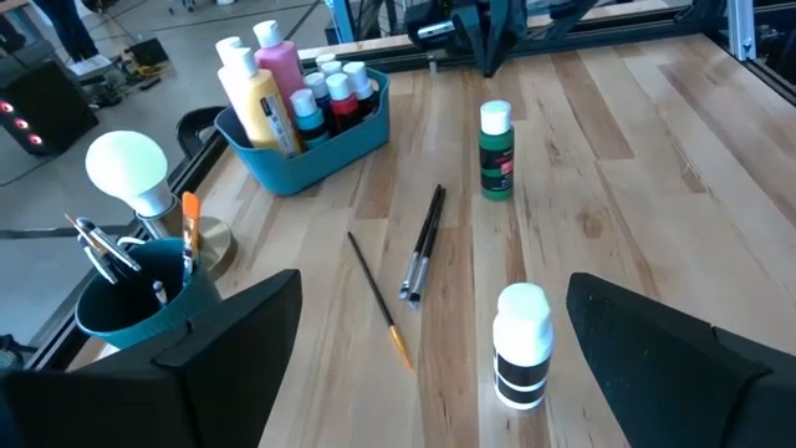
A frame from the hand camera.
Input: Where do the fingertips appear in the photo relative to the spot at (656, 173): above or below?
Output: Below.
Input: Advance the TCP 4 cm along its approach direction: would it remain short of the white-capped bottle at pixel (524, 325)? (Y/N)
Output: Y.
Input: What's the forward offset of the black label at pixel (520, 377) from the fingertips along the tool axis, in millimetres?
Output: About 95 mm.
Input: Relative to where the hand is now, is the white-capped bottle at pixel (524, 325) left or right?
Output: Right.
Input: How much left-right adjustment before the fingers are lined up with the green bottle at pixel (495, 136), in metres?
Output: Right: 0.077 m.
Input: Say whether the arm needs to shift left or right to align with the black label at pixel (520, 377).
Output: Right.
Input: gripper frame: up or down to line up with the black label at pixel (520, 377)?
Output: Down.
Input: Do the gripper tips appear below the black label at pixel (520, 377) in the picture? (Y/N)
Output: N.
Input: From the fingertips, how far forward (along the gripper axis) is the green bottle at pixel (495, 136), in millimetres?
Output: About 282 mm.
